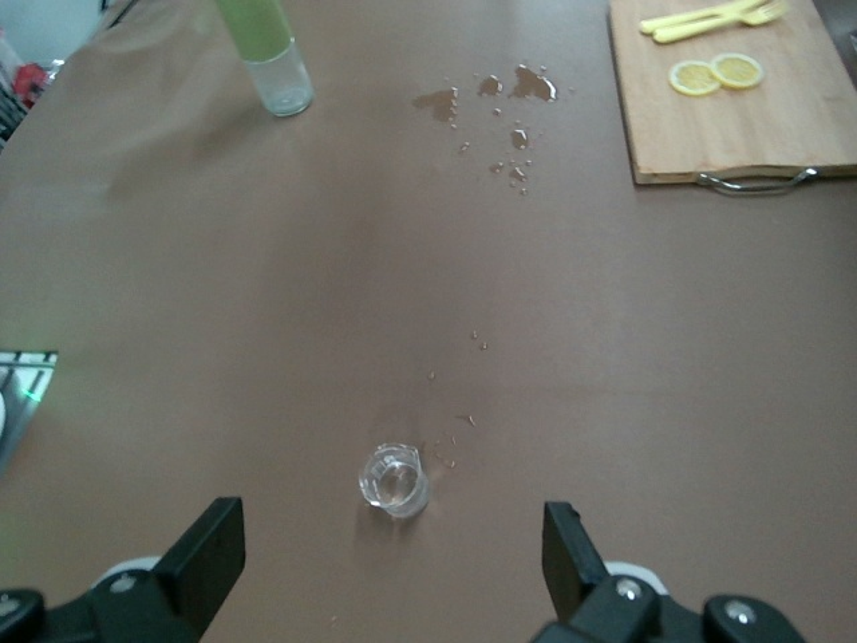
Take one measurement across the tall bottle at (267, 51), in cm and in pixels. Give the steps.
Physical size: about 7.2 cm
Endpoints: (244, 62), (295, 40)
Apparent size = sqrt((295 - 244)^2 + (62 - 40)^2) = 56 px
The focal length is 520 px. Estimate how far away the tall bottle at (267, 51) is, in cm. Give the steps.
Depth = focal length * physical size / apparent size = 520 * 7.2 / 56 = 66.9 cm
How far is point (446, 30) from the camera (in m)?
0.760
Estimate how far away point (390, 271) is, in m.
0.559
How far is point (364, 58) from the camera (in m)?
0.755
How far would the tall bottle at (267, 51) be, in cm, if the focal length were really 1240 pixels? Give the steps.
Depth = focal length * physical size / apparent size = 1240 * 7.2 / 56 = 159.4 cm
